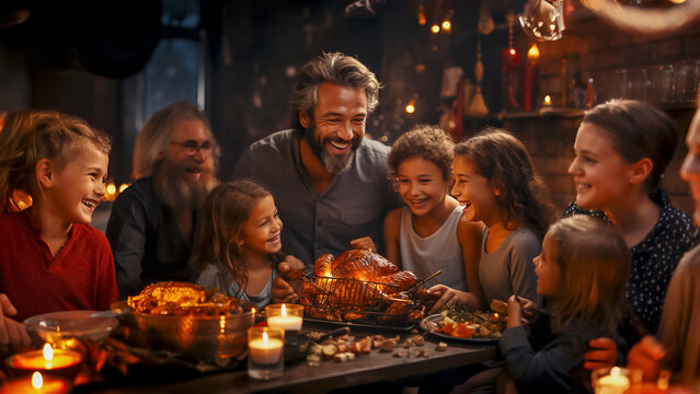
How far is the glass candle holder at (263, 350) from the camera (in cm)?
192.5
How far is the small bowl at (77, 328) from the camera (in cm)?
207.2
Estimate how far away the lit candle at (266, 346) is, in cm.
191.6
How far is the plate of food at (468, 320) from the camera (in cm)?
245.3
